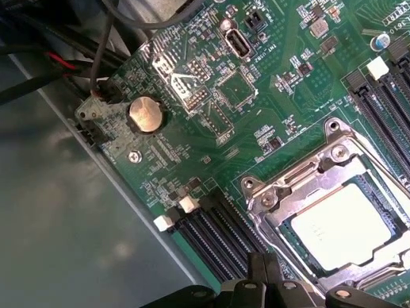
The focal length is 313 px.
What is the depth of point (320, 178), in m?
0.163
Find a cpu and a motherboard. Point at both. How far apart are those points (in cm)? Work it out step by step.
Cpu: at (339, 225), depth: about 16.8 cm
Motherboard: at (247, 92), depth: about 16.7 cm
Offset across the image: about 8.7 cm
Depth offset = 16.8 - 16.7 = 0.1 cm
Total distance = sqrt(offset across the image^2 + depth offset^2) = sqrt(8.7^2 + 0.1^2) = 8.7 cm
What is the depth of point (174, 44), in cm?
16.7
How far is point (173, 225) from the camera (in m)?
0.179
